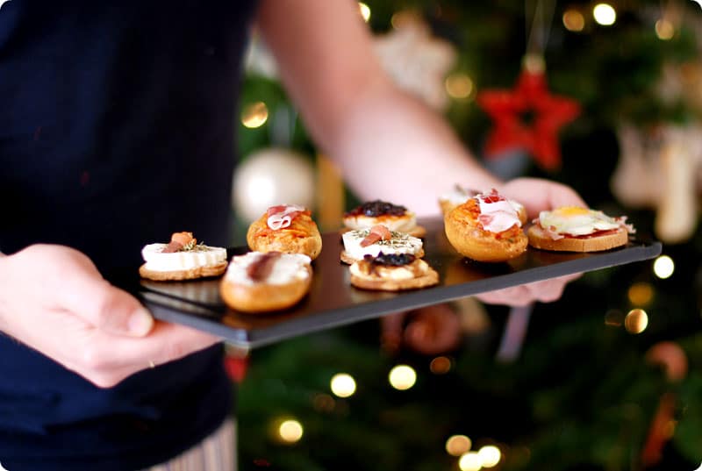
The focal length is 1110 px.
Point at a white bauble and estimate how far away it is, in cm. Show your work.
Position in the image: (272, 182)
Edge pixels: (232, 196), (313, 167)
Size in pixels = √((313 - 232)² + (196 - 167)²) = 86 px
True size ≈ 8.0 cm
Distance from the camera = focal length × true size / size in pixels = 1110 × 8.0 / 86 = 103.3 cm
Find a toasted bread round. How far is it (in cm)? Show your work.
Position in the image: (577, 241)
Edge pixels: (529, 240), (628, 240)
Size in pixels = 628 - 529 = 99 px
True size ≈ 6.2 cm
Distance from the camera = focal length × true size / size in pixels = 1110 × 6.2 / 99 = 69.5 cm
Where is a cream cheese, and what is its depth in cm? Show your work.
Position in the image: (182, 258)
Edge pixels: (143, 258), (225, 257)
Size in pixels = √((225 - 143)² + (258 - 257)²) = 82 px
True size ≈ 4.6 cm
Distance from the camera = focal length × true size / size in pixels = 1110 × 4.6 / 82 = 62.3 cm
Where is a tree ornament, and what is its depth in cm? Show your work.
Position in the image: (526, 107)
Edge pixels: (525, 57), (541, 167)
Size in pixels = √((541 - 525)² + (167 - 57)²) = 111 px
True size ≈ 9.9 cm
Distance from the camera = focal length × true size / size in pixels = 1110 × 9.9 / 111 = 99.0 cm
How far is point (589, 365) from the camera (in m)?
1.058
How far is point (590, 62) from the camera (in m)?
0.991
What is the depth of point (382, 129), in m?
0.824
